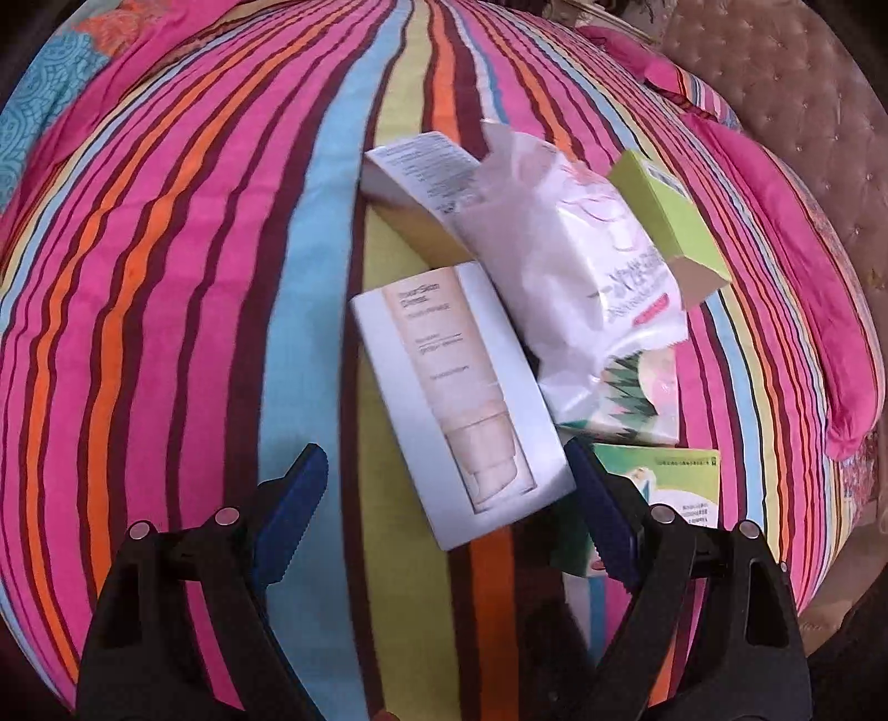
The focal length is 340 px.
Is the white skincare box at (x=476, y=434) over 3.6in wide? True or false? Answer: False.
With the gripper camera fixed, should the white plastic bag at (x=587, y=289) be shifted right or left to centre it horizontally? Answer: Left.
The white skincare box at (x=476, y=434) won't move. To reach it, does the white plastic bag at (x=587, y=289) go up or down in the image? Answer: Down.
